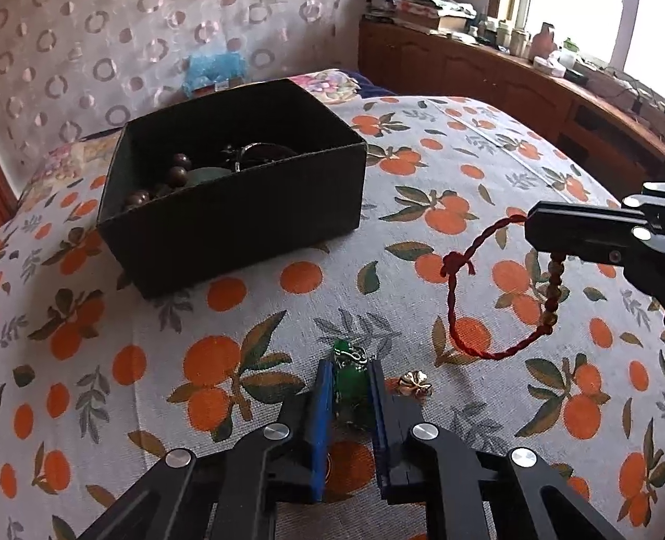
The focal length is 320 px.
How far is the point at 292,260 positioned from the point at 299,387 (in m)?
0.069

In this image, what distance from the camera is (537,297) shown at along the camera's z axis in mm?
155

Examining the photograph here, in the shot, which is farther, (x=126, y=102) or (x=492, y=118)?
(x=126, y=102)

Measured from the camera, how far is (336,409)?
0.114 metres

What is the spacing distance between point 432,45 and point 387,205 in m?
1.641

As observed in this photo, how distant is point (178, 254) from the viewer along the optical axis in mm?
139

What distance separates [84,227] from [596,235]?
308mm

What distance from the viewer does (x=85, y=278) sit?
0.528 feet

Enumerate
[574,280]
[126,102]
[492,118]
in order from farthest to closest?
[126,102], [492,118], [574,280]

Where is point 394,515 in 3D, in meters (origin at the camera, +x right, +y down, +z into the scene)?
(0.022, 0.089, 0.090)

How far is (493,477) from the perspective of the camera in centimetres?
5.8

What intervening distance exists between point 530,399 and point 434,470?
3.49 inches

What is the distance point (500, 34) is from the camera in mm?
1170

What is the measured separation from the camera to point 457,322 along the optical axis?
0.145m

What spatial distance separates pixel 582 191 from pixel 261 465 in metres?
0.336

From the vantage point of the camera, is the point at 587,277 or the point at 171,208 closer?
the point at 171,208

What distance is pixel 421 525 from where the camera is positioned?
0.286 feet

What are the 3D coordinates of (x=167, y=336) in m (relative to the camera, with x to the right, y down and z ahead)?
(-0.080, 0.031, 0.138)

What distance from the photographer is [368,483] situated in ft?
0.325

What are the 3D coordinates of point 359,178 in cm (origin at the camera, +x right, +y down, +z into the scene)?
(1.3, -4.5, 15.4)

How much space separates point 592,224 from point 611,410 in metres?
0.106

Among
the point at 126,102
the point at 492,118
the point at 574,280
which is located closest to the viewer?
the point at 574,280

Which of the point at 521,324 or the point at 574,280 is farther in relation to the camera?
the point at 574,280
